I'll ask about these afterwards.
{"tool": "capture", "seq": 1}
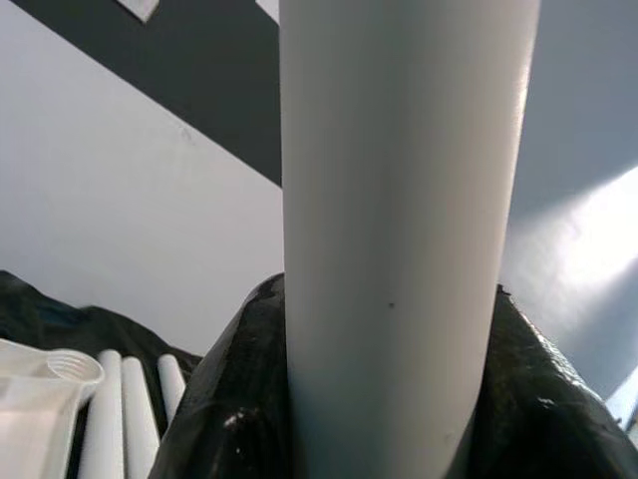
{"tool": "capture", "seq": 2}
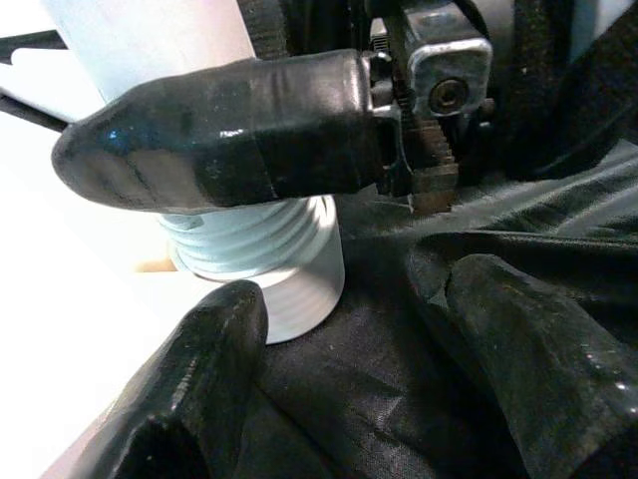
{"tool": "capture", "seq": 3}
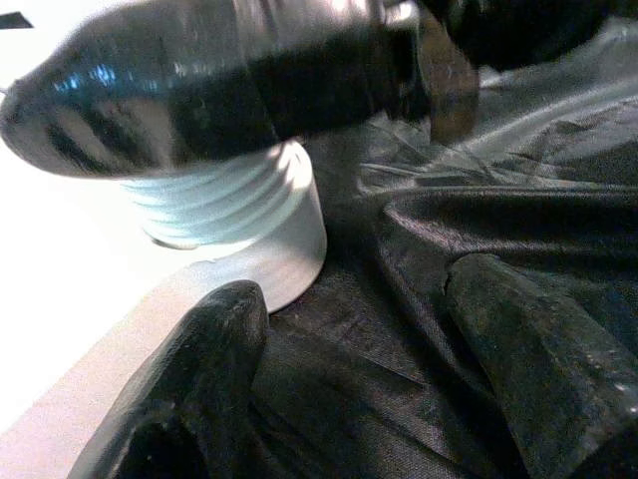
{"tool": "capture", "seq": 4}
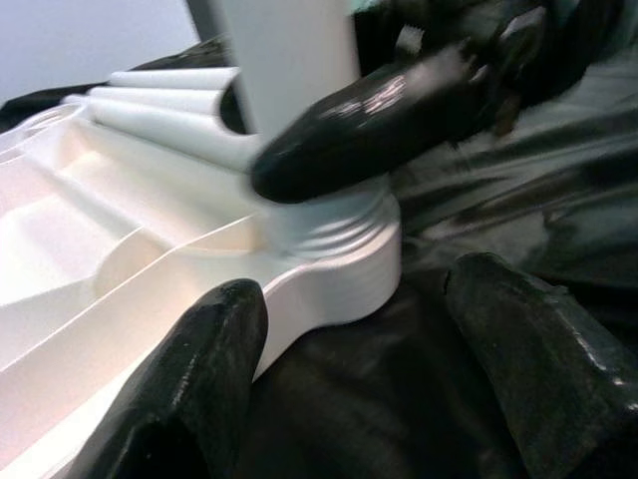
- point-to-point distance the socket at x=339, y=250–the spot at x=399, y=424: 5.5 centimetres
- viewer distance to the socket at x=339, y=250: 13.4 centimetres
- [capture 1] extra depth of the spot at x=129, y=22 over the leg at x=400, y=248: 48.7 centimetres
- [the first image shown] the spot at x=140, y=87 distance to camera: 57.8 centimetres
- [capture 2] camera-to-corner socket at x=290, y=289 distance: 12.3 centimetres
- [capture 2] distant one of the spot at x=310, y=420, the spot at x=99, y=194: the spot at x=310, y=420
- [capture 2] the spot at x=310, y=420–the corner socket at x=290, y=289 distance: 3.9 centimetres
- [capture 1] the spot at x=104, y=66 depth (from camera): 54.6 centimetres
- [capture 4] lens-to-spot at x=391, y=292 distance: 15.6 centimetres
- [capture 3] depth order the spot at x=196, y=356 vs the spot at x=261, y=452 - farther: the spot at x=261, y=452
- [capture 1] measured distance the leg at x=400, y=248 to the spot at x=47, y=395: 41.8 centimetres
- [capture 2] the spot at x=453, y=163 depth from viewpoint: 7.3 centimetres
